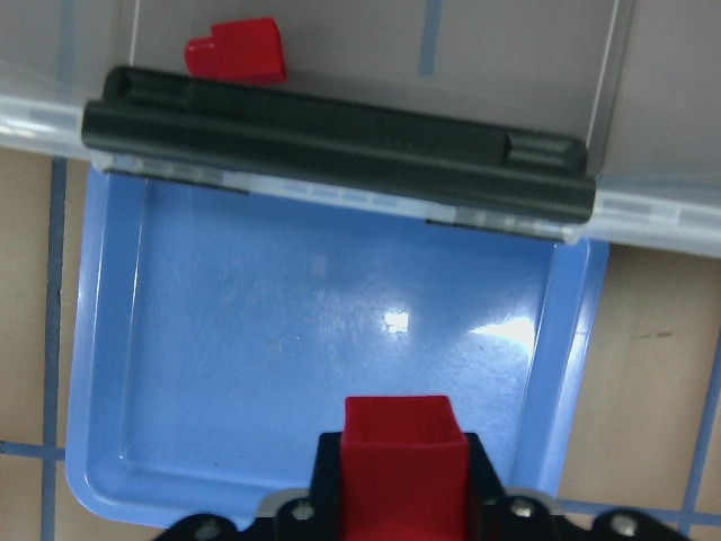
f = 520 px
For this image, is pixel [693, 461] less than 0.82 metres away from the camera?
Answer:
Yes.
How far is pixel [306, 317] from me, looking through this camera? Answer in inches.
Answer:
14.3 inches.
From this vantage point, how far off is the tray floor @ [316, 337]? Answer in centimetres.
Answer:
36.4 centimetres.
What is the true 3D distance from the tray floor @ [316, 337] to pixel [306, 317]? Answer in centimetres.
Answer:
1.6 centimetres.
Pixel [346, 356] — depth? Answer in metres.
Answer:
0.366 metres.
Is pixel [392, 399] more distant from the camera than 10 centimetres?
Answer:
Yes.
